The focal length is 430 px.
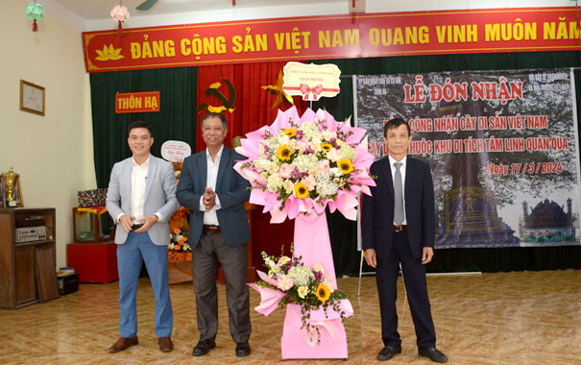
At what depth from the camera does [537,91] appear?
5422mm

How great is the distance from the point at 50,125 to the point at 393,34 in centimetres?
448

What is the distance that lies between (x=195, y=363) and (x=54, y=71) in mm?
4486

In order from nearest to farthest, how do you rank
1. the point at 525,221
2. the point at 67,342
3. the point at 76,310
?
the point at 67,342 → the point at 76,310 → the point at 525,221

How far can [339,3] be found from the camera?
5758 mm

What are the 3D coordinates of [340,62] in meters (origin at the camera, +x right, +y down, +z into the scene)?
(0.67, -1.60, 5.77)

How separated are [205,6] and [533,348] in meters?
5.28

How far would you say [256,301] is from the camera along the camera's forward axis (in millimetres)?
4348

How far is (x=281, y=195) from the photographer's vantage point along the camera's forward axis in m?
2.46

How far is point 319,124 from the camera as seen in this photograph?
260cm

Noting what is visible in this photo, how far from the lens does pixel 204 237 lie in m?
2.82

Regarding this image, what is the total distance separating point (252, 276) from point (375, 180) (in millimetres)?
2722

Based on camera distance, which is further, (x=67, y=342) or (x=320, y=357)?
(x=67, y=342)

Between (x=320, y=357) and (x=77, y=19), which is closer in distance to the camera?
(x=320, y=357)

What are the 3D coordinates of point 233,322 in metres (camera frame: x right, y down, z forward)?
(-0.37, 0.91, 2.80)

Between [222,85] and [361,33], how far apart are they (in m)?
1.97

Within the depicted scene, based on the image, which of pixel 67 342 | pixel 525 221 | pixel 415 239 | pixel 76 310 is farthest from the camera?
pixel 525 221

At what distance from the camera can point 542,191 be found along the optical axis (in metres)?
5.38

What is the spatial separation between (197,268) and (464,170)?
3.91m

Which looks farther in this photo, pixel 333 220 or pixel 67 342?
pixel 333 220

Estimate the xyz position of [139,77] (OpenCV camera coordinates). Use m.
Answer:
(-2.12, -1.48, 6.05)

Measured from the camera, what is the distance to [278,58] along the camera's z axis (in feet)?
18.8

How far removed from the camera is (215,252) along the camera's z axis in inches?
111
